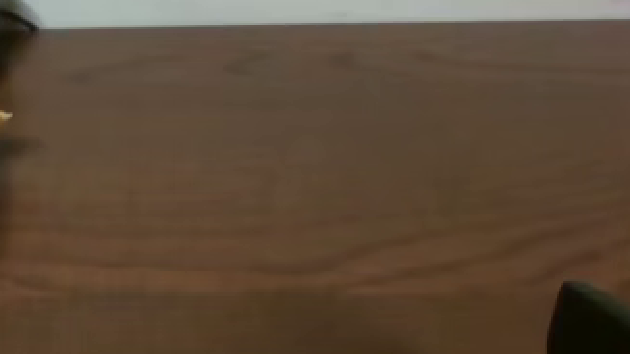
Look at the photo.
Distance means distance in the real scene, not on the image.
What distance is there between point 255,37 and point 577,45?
about 29.3 centimetres
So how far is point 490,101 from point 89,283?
about 33.5 centimetres
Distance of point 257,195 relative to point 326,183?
about 4.6 centimetres
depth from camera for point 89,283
about 32.3 centimetres
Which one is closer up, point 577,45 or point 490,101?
point 490,101
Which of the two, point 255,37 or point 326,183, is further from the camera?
point 255,37
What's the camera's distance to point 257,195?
about 39.3 centimetres
